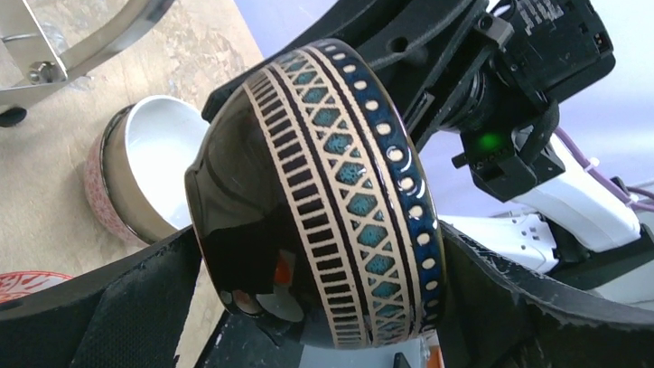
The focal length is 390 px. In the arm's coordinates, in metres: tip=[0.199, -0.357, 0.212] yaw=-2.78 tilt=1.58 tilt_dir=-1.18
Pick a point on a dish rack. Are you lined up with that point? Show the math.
Dish rack: pixel (46, 69)
Where the gripper would land if lowered vertically: (4, 328)
Gap right in the picture ~ -0.079 m (as if seen from straight overhead; perspective puts the point's pixel right of the landing spot)
Gap up in the picture ~ 0.102 m
Picture right, in the arm's axes = (cos(yaw), sin(yaw)) = (cos(-2.78), sin(-2.78)) = (-0.935, -0.354)
Picture up, in the arm's axes = (-sin(yaw), cos(yaw)) = (0.354, -0.935)
Move = gap right * picture right + gap up * picture up = -0.079 * (-0.935, -0.354) + 0.102 * (0.354, -0.935) = (0.110, -0.067) m
Goal = tip + move = (0.199, -0.357) + (0.110, -0.067) = (0.309, -0.424) m
Distance to move = sqrt(0.110**2 + (-0.067)**2) = 0.129 m
Lined up (within 0.02 m)? 0.129 >= 0.02, so no
